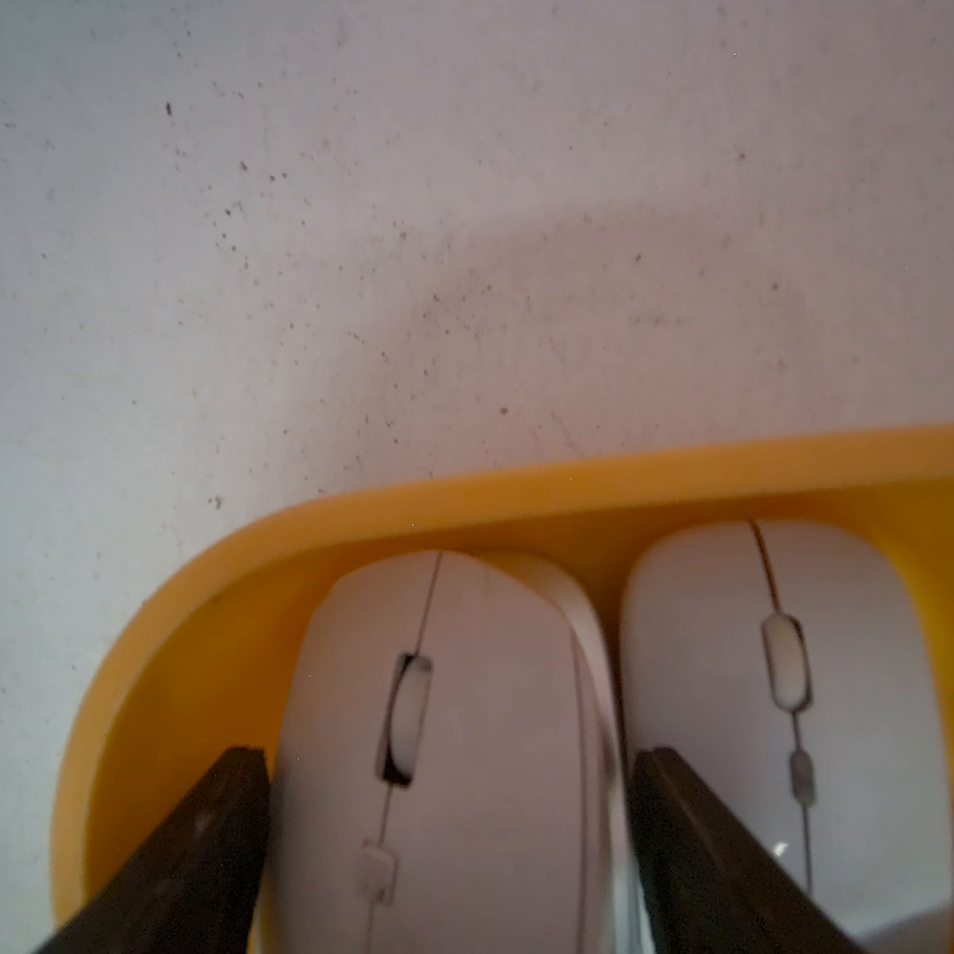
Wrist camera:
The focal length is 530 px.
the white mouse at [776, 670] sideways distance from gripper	right by 4.9 centimeters
